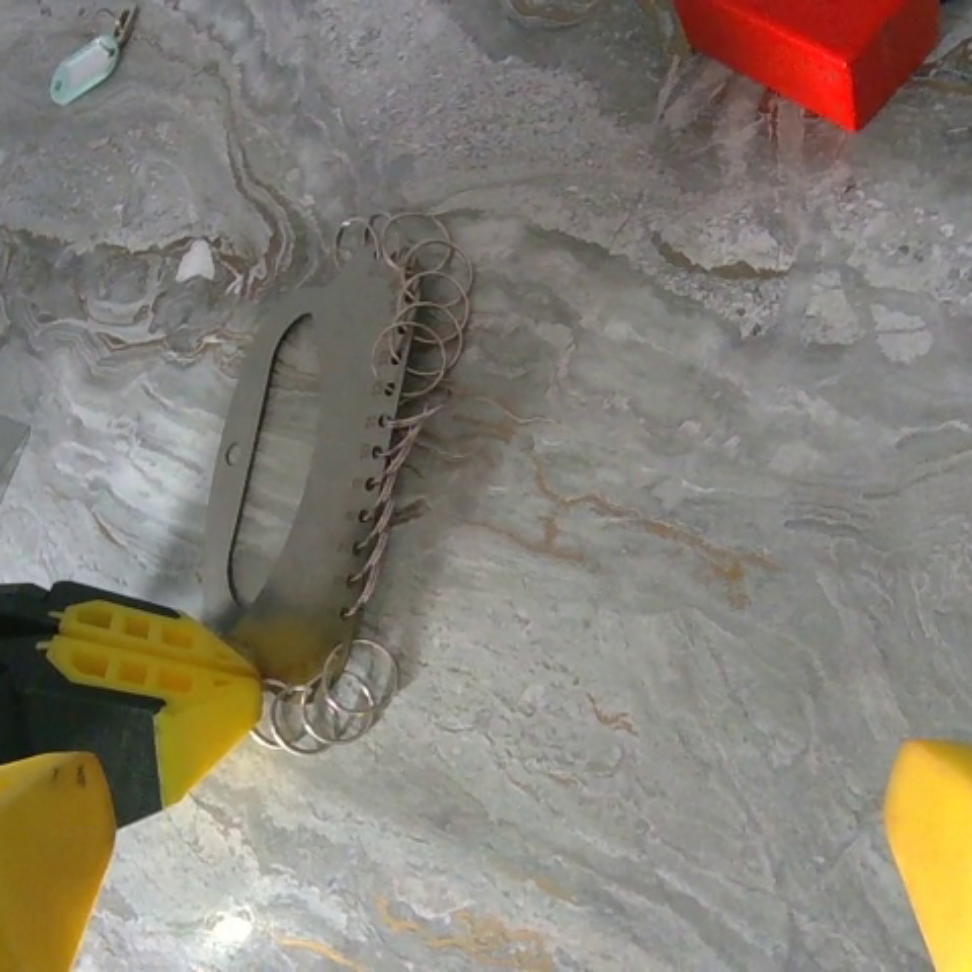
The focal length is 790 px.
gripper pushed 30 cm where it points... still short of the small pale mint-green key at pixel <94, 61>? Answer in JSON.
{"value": true}
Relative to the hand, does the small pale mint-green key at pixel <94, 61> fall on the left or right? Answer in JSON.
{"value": "left"}
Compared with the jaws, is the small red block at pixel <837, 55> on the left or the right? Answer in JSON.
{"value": "right"}
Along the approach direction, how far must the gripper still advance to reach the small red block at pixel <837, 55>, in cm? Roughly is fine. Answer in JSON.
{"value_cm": 14}
